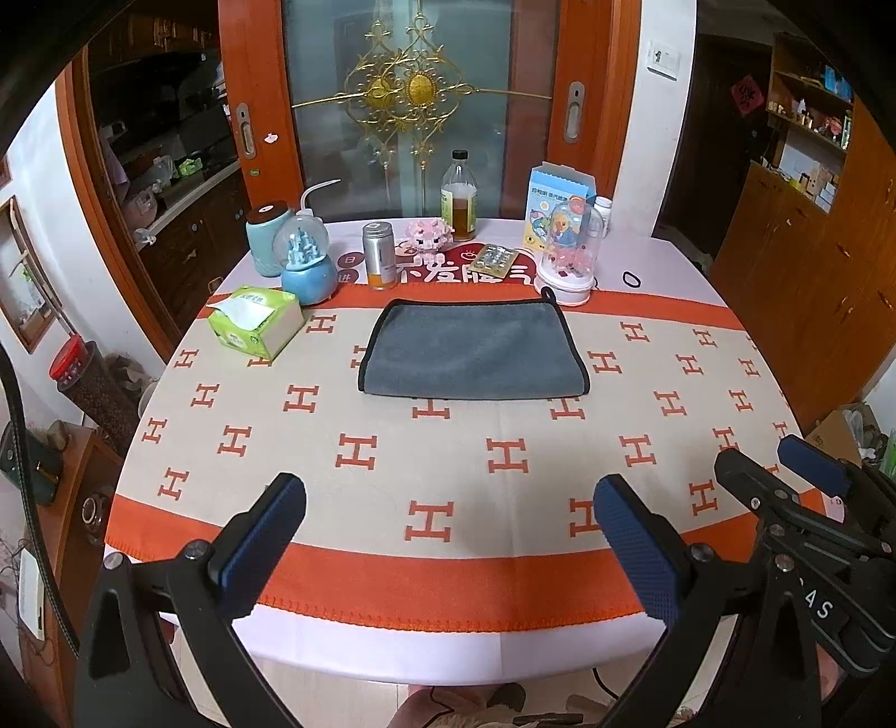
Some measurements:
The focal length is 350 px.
Estimate how far the tissue pack @ (255, 328) lies from the domed ornament @ (566, 252) in the physical scene. Use centimeters.

48.8 centimeters

How long is the grey towel (centimeters)?

29.6 centimeters

